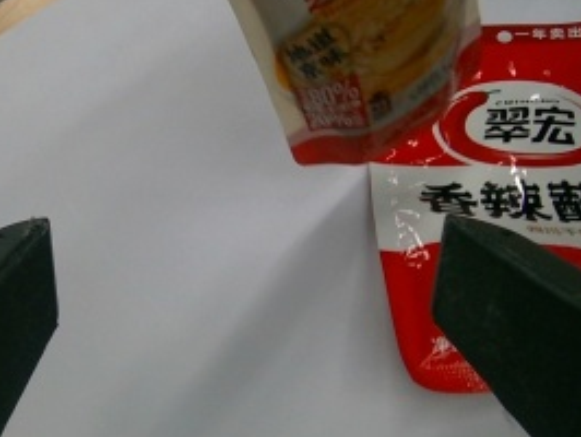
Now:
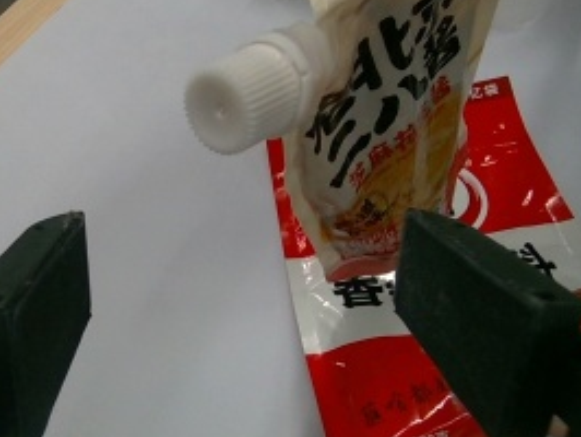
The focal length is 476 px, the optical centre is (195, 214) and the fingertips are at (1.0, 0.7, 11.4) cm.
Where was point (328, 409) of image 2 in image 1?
[398, 305]
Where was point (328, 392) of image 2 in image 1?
[401, 289]
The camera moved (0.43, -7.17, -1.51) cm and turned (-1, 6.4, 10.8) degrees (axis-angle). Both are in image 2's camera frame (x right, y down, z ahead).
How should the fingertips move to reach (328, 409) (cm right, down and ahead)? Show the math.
Match in image 1: (398, 305)
Lens distortion: small
Without the rotation = (398, 305) rotated by (1, -6.4, -10.8) degrees = (350, 260)
Parallax in y = 260 − 409 = -149 px
Pixels from centre = 260 − 214 = 46 px
Depth = (focal length × move down − pixels from centre × move ahead) ÷ parallax = (476 × (-7.17) − 46 × (-1.51)) ÷ (-149) = (-3412.92 − (-69.46)) ÷ (-149) = -3343.46 ÷ (-149) = 22.4 cm
Right of the camera = (x − centre x) × depth ÷ focal length = (328 − 195) × 22.4 ÷ 476 = 6.3 cm
Down from the camera = (y − centre y) × depth ÷ focal length = (409 − 214) × 22.4 ÷ 476 = 9.2 cm
From the fingertips = (right, down, depth) − fingertips = (6.3, 9.2, 22.4) − (1.0, 0.7, 11.4) = (5.3, 8.5, 11.0) cm
Would the fingertips close on that exact spot? no
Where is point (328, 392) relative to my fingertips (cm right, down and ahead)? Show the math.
Match in image 1: (401, 289)
Lens distortion: small
Without the rotation = (401, 289) rotated by (1, -6.4, -10.8) degrees = (350, 244)
Parallax in y = 244 − 392 = -148 px
Pixels from centre = 244 − 214 = 30 px
Depth = (focal length × move down − pixels from centre × move ahead) ÷ parallax = (476 × (-7.17) − 30 × (-1.51)) ÷ (-148) = (-3412.92 − (-45.3)) ÷ (-148) = -3367.62 ÷ (-148) = 22.8 cm
Right of the camera = (x − centre x) × depth ÷ focal length = (328 − 195) × 22.8 ÷ 476 = 6.4 cm
Down from the camera = (y − centre y) × depth ÷ focal length = (392 − 214) × 22.8 ÷ 476 = 8.5 cm
From the fingertips = (right, down, depth) − fingertips = (6.4, 8.5, 22.8) − (1.0, 0.7, 11.4) = (5.4, 7.8, 11.4) cm
Would the fingertips close on that exact spot? no
